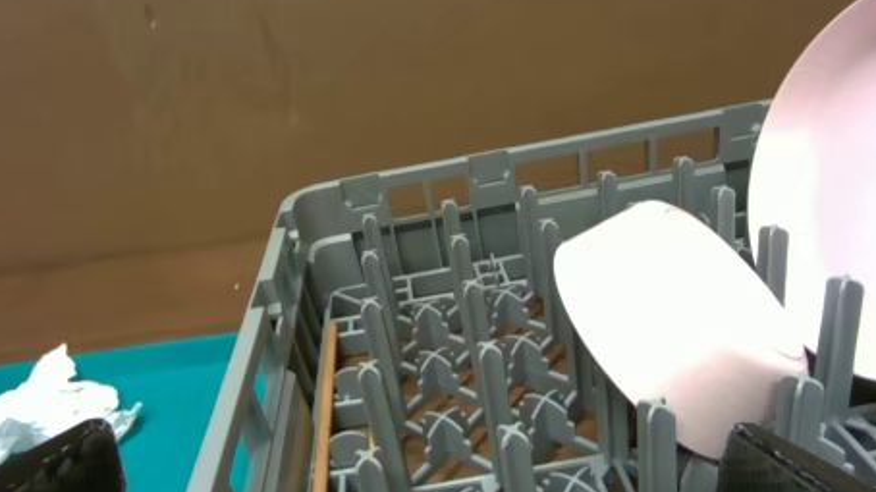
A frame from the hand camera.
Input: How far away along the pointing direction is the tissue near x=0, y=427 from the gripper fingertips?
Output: About 221mm.
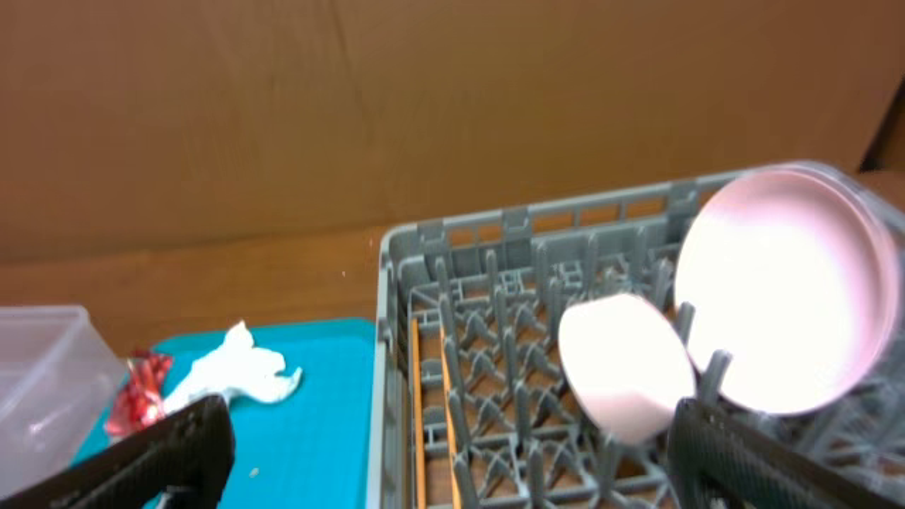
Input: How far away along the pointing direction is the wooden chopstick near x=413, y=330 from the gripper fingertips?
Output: About 344mm.
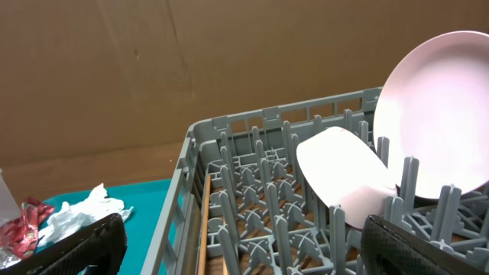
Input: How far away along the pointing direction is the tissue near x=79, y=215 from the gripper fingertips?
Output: About 212mm.
